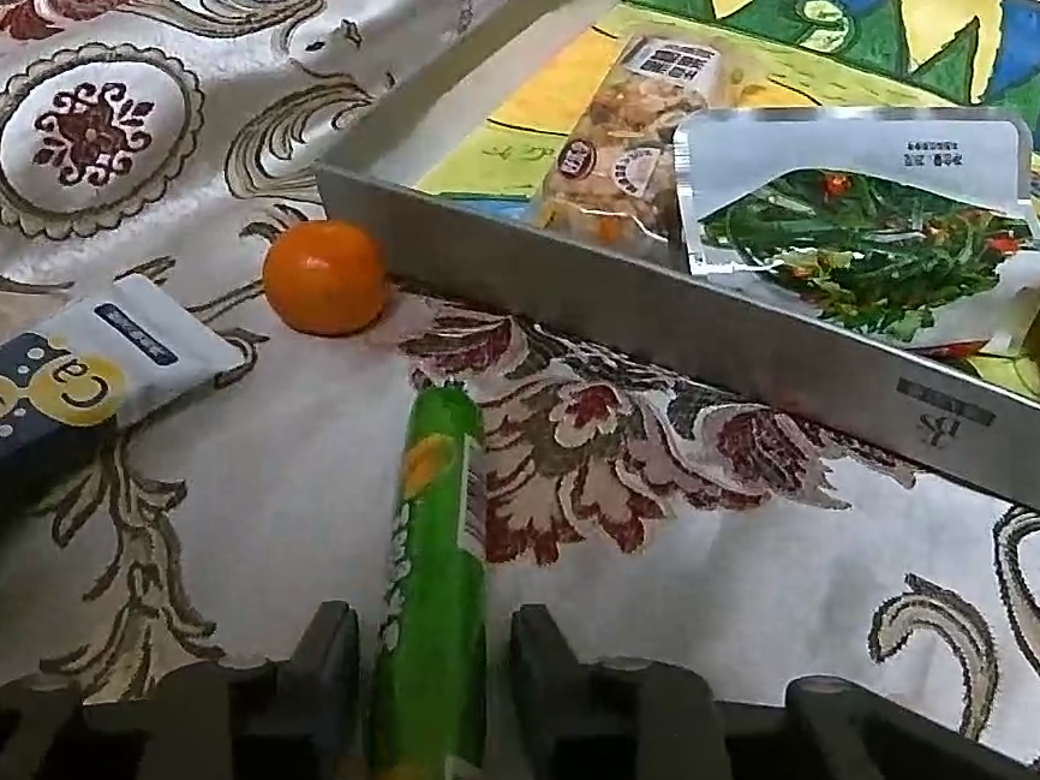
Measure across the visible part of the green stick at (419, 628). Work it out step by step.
Actual size ≈ 1.6 cm
Edges: (382, 627), (485, 631)
Size in the image = √((485 - 382)² + (631 - 627)²) = 103 px
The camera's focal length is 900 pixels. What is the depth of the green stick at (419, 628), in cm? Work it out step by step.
Depth = focal length · actual size / size in the image = 900 · 1.6 / 103 = 14.0 cm
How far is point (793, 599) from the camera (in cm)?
16.4
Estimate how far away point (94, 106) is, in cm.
26.7
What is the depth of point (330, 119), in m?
0.334
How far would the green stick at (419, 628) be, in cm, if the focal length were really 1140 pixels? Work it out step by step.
Depth = focal length · actual size / size in the image = 1140 · 1.6 / 103 = 17.7 cm
